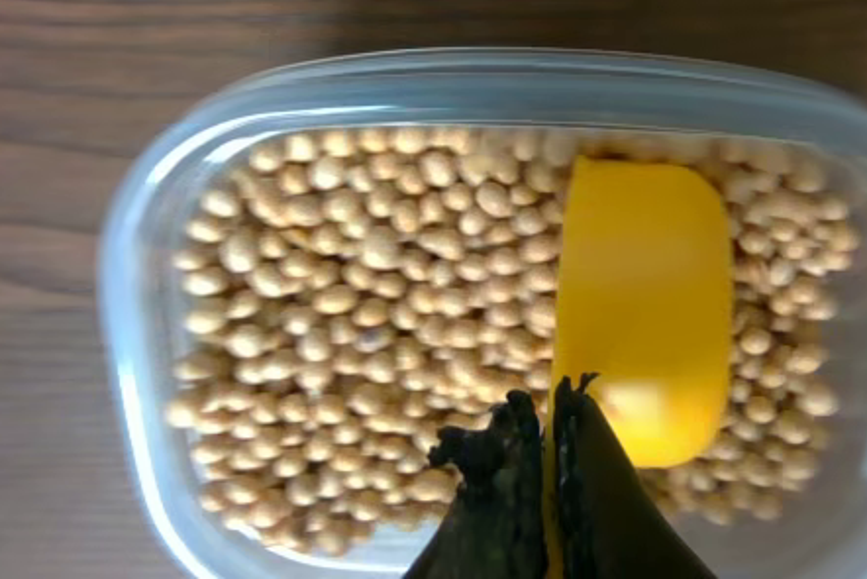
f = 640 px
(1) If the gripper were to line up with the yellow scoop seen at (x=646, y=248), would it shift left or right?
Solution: right
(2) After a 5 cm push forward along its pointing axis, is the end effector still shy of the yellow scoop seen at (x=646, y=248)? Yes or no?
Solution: no
